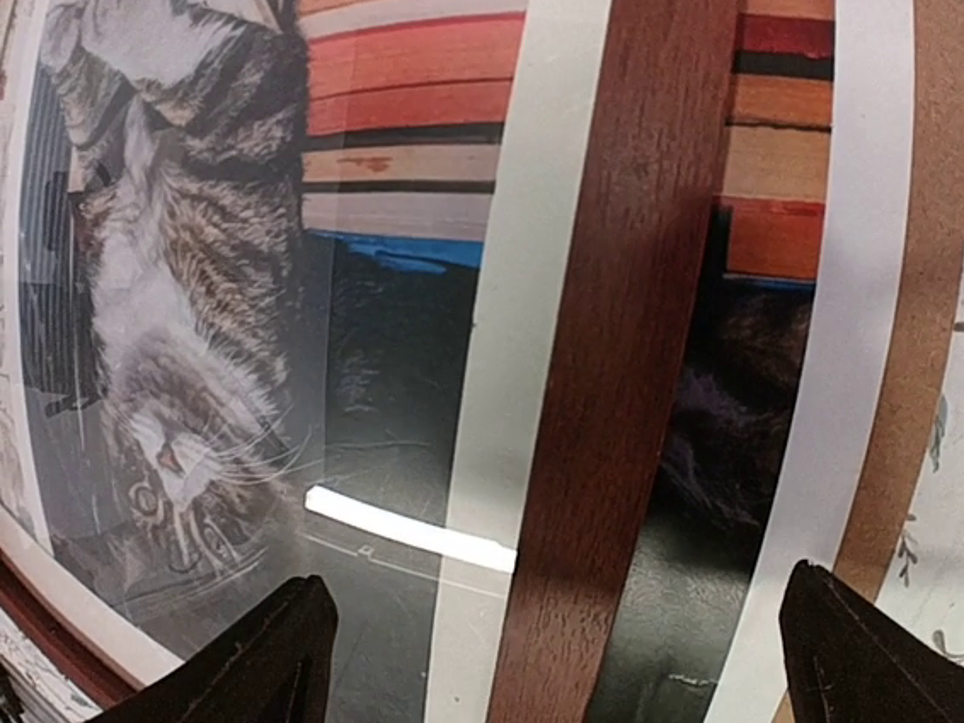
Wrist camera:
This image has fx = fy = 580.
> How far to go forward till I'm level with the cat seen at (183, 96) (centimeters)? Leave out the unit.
8.2
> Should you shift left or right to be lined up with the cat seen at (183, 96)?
left
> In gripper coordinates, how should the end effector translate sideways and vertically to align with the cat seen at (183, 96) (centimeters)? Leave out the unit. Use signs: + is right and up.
-10.2, 8.6
